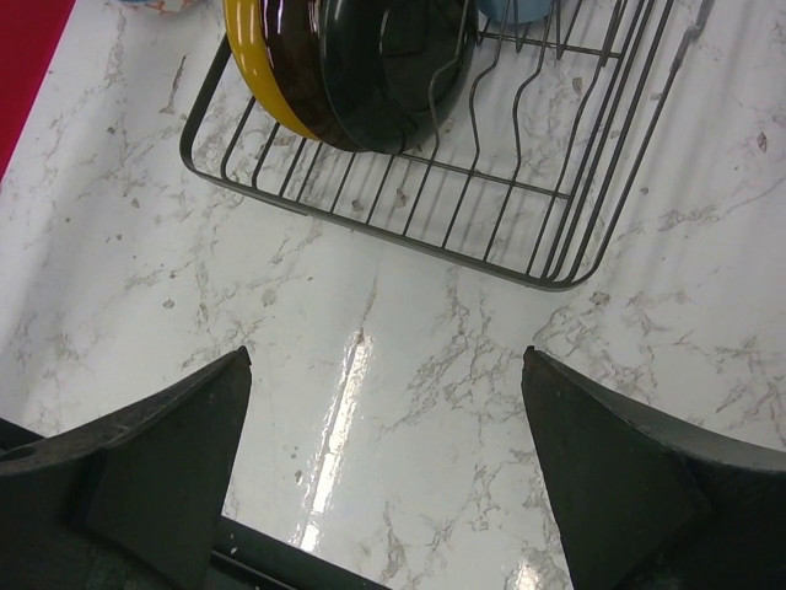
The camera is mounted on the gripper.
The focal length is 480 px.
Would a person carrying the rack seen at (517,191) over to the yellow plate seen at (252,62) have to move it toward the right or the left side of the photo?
left
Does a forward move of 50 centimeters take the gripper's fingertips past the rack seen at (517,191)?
yes
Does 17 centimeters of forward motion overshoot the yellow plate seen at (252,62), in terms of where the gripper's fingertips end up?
no
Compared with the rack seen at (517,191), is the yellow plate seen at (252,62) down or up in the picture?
up
